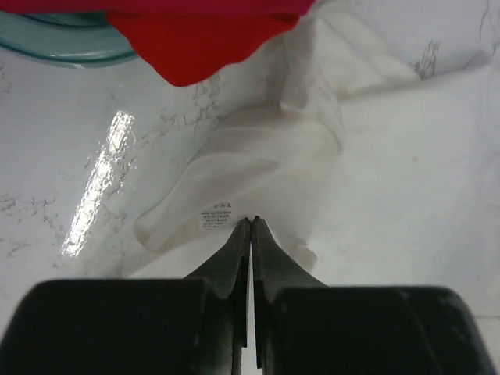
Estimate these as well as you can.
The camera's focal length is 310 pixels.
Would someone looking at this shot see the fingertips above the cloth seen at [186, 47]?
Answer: no
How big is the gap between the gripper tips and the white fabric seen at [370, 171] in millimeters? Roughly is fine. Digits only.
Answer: 183
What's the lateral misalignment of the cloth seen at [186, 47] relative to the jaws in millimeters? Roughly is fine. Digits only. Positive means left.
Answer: +29
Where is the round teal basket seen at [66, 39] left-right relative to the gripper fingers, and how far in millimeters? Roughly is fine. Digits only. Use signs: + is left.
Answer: +83
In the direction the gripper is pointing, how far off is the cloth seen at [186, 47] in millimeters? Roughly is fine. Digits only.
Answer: 55
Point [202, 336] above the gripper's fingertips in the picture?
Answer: no
